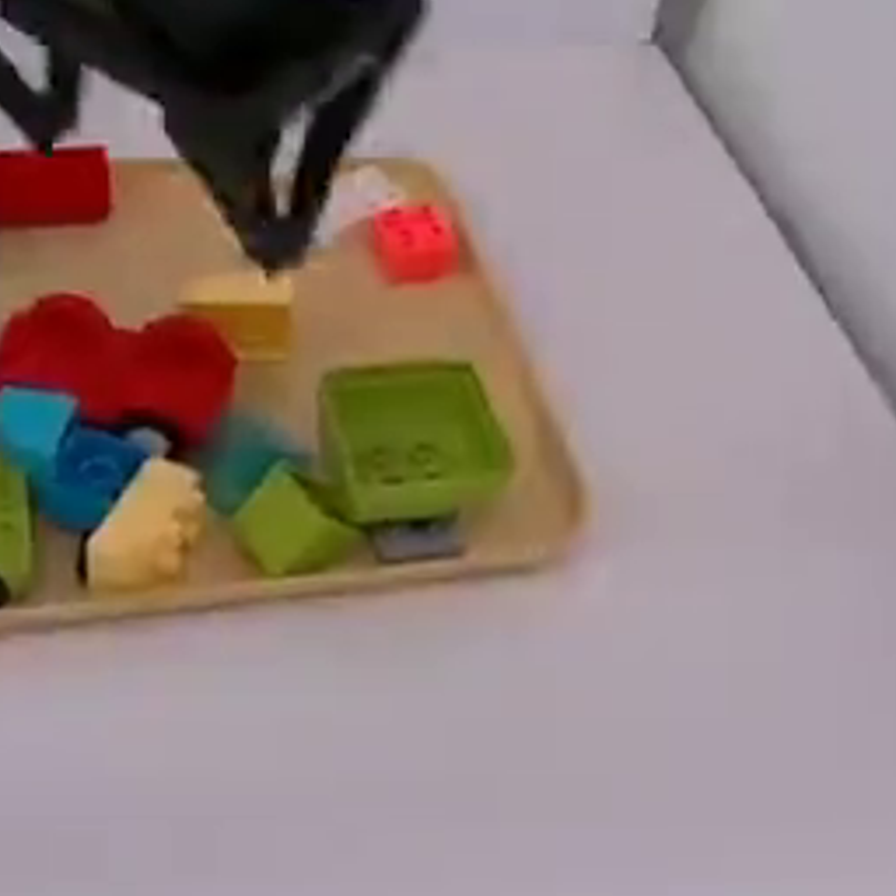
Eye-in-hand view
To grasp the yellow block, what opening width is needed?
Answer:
34 mm.
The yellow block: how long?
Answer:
54 mm.
